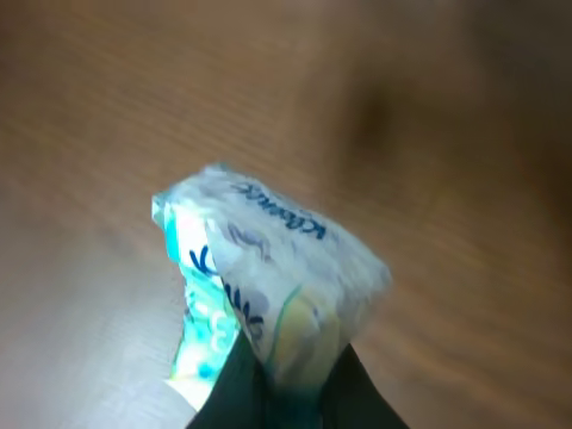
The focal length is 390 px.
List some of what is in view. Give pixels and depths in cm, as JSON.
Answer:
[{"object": "pack", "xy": [259, 257], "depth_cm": 7.3}]

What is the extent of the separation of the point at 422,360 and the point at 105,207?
0.711 feet

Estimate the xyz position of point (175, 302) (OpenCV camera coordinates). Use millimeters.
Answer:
(-68, 54, 238)

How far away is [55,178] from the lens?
0.777 feet

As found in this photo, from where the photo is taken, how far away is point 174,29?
0.235m

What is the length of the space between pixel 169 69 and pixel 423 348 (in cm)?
23.1

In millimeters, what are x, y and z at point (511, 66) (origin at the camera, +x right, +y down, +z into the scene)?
(137, -90, 235)

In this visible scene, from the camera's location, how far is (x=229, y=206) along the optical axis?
0.265 feet

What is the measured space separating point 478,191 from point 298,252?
0.200 metres

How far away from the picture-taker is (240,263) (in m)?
0.073

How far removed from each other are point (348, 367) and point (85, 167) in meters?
0.223

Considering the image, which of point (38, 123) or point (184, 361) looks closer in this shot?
point (184, 361)

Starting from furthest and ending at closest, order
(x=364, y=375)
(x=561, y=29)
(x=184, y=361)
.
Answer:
(x=561, y=29) > (x=184, y=361) > (x=364, y=375)

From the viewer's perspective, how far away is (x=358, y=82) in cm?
23.5

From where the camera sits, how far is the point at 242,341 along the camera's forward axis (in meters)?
0.082

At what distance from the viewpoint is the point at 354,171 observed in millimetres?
236

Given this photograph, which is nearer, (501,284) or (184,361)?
(184,361)

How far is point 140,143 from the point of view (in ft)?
0.775
